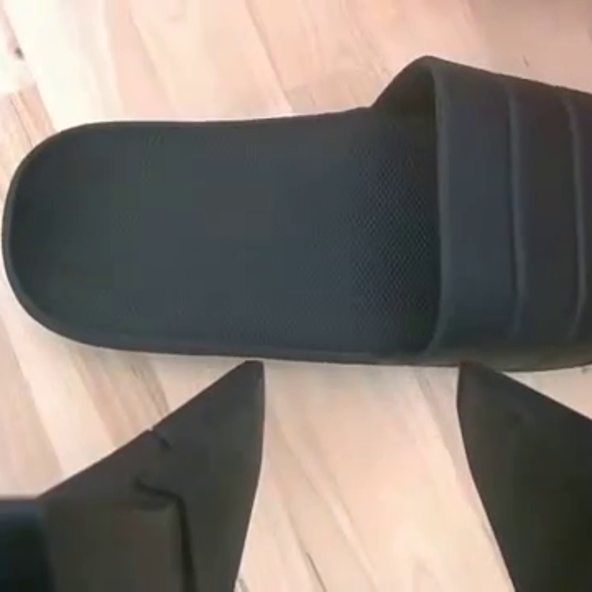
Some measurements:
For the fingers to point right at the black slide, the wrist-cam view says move up.
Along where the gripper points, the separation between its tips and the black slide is 3.6 inches.
